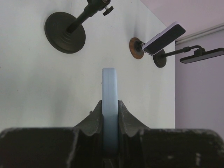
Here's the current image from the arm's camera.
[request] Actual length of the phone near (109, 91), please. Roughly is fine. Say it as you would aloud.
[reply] seven centimetres
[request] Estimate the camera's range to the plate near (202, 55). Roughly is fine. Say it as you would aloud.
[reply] fifty-one centimetres
